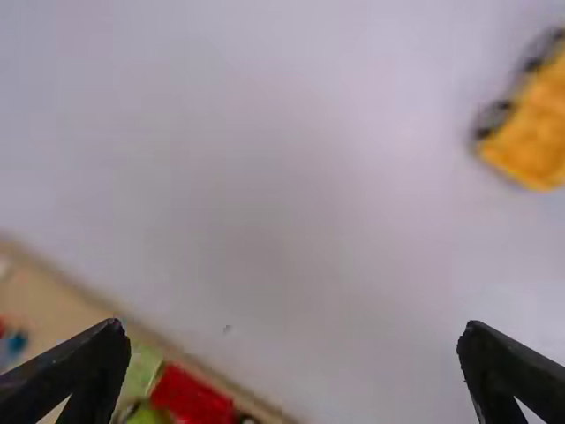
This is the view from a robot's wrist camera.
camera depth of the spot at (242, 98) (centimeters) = 23.6
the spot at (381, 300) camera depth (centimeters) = 26.8
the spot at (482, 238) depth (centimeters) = 24.9
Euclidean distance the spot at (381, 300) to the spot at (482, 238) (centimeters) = 8.7
